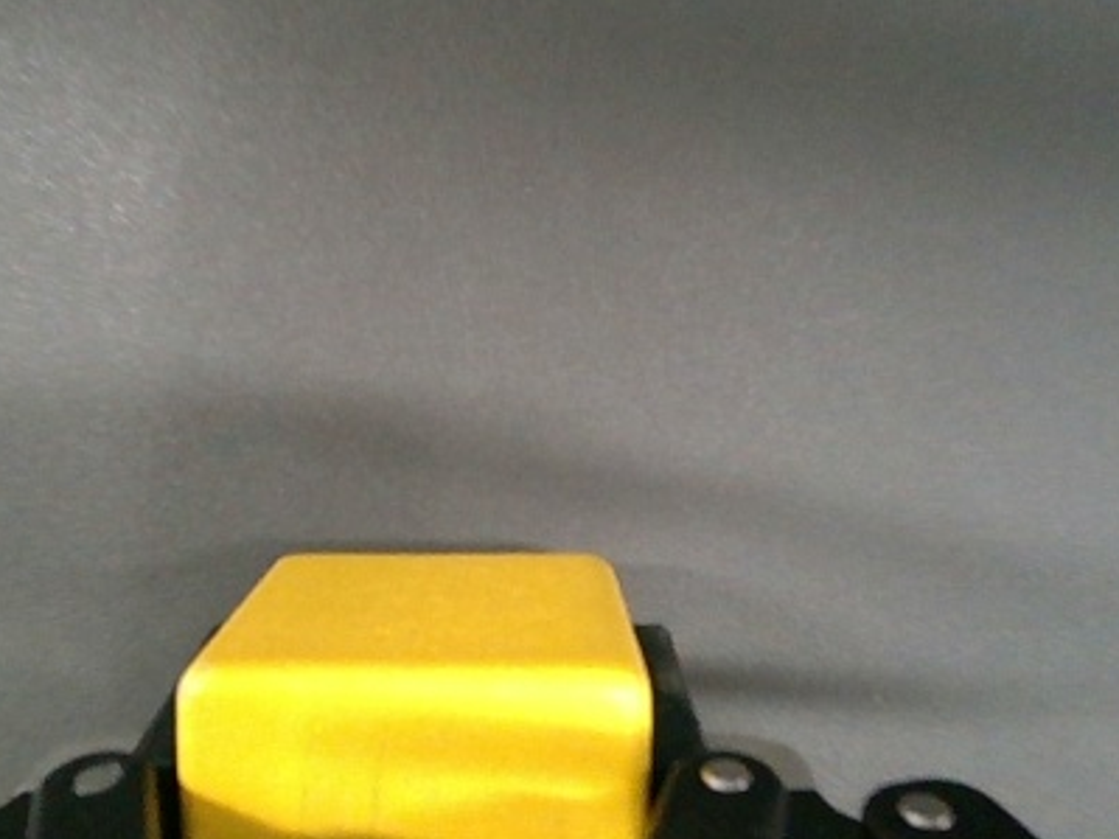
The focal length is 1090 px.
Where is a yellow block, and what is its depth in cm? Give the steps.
Pixel: (419, 730)
Edges: (180, 767), (646, 767)
Apparent span = 646 - 180 = 466 px
Real span ≈ 4.9 cm
Depth = focal length * real span / apparent span = 1090 * 4.9 / 466 = 11.5 cm
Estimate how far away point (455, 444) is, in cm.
18.2
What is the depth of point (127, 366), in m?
0.183
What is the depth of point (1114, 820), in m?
0.179
